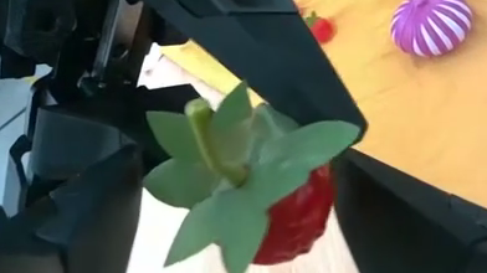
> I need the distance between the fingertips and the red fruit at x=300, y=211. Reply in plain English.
The straight-line distance between the gripper tips and the red fruit at x=300, y=211 is 3.7 cm.
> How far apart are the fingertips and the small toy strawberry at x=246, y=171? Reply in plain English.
Measured at the fingertips, my distance to the small toy strawberry at x=246, y=171 is 3.5 cm.
